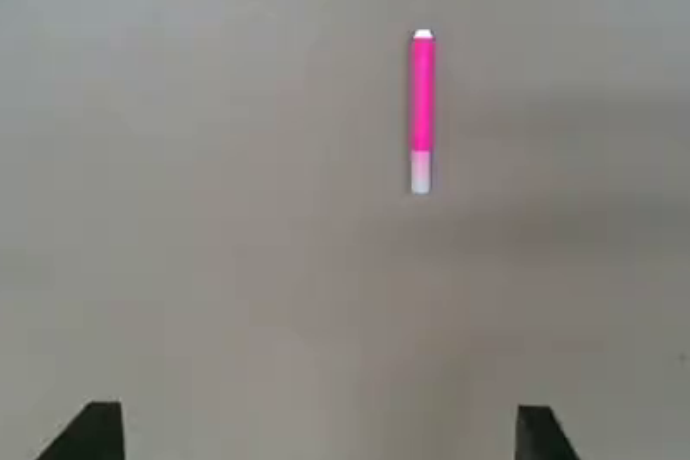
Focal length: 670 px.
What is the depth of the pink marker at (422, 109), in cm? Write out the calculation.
Real size ≈ 13.3 cm
Edge pixels: (421, 194), (424, 30)
Size in the image = √((424 - 421)² + (194 - 30)²) = 164 px
Distance from the camera = focal length × real size / size in the image = 670 × 13.3 / 164 = 54.3 cm
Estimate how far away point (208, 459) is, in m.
0.634
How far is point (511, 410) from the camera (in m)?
0.621
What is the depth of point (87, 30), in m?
0.543
